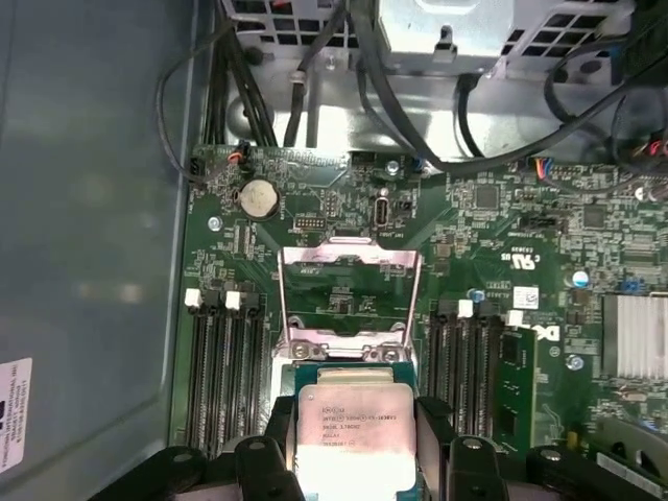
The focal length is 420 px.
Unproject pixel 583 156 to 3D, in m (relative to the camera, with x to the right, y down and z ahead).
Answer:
(0.146, -0.057, 0.237)

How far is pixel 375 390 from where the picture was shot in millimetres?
156

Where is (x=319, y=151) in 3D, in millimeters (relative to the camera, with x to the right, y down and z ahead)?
(-6, -57, 228)

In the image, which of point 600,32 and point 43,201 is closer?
point 43,201

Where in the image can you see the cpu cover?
(352, 254)

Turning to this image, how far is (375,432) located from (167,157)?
0.16 m

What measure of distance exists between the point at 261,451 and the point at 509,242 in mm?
173

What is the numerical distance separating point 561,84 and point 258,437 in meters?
0.25

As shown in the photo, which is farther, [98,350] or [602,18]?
[602,18]

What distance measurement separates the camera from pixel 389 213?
22.1 centimetres

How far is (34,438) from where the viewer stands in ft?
0.41

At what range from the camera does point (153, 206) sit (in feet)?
0.64

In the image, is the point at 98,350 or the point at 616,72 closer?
the point at 98,350

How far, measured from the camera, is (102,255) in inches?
6.05

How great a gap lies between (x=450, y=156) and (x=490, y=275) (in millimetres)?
72

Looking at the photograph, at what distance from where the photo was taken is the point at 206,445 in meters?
0.21

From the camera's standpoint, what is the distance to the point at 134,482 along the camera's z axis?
9.4 cm

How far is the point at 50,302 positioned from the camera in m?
0.13
